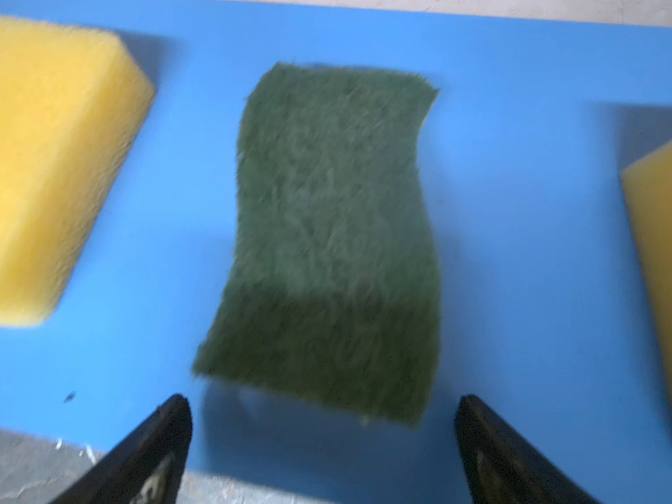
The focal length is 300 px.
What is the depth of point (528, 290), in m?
0.110
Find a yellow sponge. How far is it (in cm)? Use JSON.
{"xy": [33, 109], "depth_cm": 11.3}
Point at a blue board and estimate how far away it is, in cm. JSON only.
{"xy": [558, 98], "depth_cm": 13.3}
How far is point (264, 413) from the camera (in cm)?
10.3
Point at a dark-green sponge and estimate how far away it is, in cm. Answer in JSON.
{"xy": [323, 330], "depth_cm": 8.8}
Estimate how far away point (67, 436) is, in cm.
10.5
